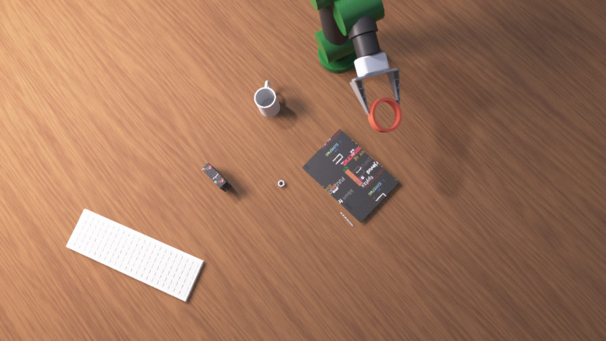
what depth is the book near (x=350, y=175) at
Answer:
5.0 ft.
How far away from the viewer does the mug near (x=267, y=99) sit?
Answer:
5.3 ft.
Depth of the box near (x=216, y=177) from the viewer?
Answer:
4.9 ft.
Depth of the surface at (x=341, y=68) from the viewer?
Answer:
5.1 ft.
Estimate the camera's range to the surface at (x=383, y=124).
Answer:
5.1 ft.
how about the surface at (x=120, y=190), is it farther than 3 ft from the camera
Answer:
Yes.
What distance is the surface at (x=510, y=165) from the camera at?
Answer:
4.8 ft.
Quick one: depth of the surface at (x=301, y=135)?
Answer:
5.2 ft.
